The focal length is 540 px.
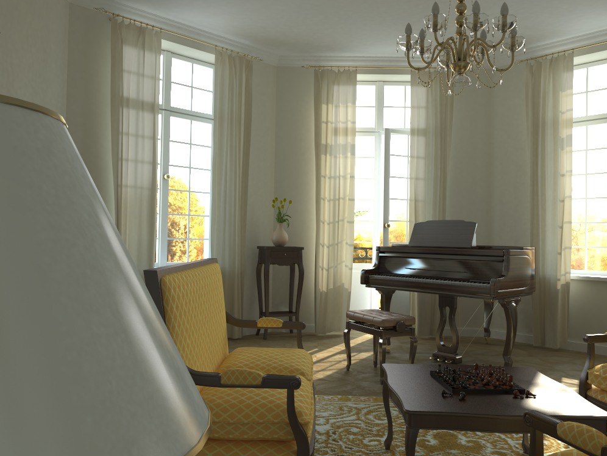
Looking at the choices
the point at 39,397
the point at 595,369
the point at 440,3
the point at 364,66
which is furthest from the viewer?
the point at 364,66

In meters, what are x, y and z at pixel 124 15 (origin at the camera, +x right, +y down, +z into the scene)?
(-1.88, -2.23, 5.67)

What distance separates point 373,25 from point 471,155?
2.20m

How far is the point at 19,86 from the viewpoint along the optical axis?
14.6 ft

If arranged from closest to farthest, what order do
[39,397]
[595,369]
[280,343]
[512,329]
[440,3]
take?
1. [39,397]
2. [595,369]
3. [512,329]
4. [440,3]
5. [280,343]

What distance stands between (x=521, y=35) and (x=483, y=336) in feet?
12.1

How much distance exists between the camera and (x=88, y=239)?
25cm

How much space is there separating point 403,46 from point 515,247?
2.64 m

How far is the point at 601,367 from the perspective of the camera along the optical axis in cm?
297

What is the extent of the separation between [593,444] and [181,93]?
598cm

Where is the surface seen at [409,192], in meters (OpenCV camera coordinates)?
(1.35, -0.45, 6.90)

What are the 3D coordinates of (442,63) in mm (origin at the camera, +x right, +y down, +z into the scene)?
(896, -1059, 3478)

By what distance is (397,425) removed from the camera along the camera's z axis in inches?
140

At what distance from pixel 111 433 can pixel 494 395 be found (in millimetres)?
2657

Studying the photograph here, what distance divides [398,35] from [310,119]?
155 cm

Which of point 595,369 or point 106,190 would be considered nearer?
point 595,369

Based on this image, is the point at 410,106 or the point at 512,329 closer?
the point at 512,329

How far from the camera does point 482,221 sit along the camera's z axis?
23.1 feet

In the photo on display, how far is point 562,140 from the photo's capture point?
615cm

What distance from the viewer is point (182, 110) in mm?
6510

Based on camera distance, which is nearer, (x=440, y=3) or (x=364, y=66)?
(x=440, y=3)

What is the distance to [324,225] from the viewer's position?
22.7 ft

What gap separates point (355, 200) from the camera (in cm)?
741
